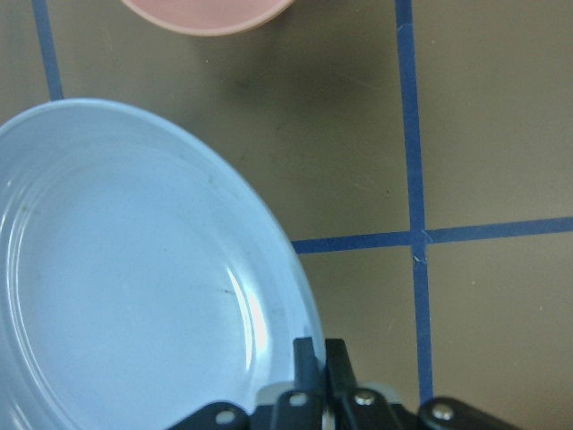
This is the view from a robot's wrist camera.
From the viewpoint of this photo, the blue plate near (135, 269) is 7.1 in away.
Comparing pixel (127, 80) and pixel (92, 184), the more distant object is pixel (127, 80).
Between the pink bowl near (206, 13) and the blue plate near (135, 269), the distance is 6.2 in.
